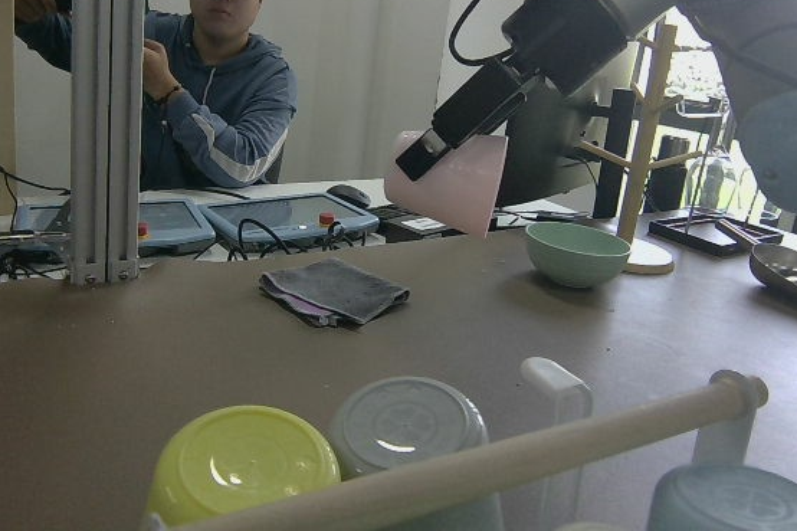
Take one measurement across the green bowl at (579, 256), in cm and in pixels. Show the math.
Actual size ≈ 11.8 cm
Edge pixels: (526, 246), (623, 265)
Size in the image = √((623 - 526)² + (265 - 246)²) = 99 px
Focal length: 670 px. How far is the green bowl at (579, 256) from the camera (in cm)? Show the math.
Depth = focal length · actual size / size in the image = 670 · 11.8 / 99 = 79.9 cm
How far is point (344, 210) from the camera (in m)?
1.345
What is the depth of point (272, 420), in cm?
22.4
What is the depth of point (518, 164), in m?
1.110
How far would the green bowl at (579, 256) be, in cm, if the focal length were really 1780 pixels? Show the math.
Depth = focal length · actual size / size in the image = 1780 · 11.8 / 99 = 212.2 cm
